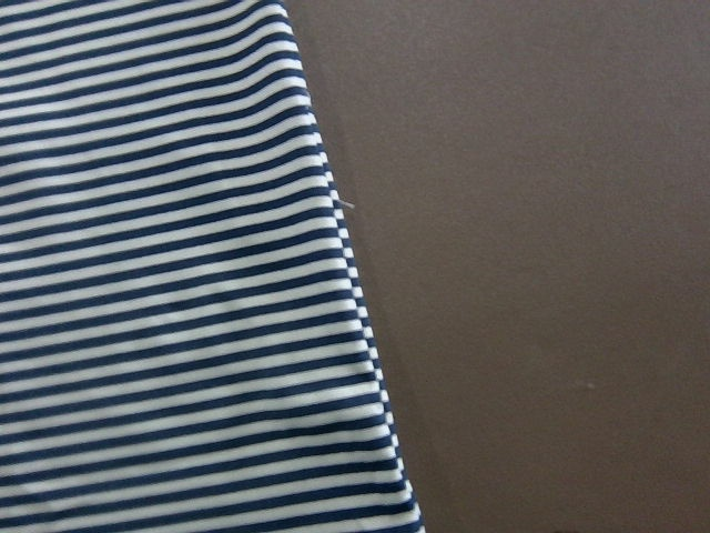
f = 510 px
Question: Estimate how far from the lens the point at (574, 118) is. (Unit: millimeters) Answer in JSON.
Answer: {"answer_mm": 163}

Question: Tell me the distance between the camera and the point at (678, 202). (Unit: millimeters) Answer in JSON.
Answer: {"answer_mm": 158}

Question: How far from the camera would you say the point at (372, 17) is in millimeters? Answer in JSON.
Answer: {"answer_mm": 170}

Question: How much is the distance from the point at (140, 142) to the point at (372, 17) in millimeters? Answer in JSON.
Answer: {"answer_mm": 88}

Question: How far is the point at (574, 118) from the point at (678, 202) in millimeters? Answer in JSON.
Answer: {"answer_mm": 41}

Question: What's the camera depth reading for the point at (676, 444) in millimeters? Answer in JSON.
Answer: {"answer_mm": 150}

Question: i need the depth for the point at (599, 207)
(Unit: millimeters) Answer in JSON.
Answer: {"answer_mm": 159}

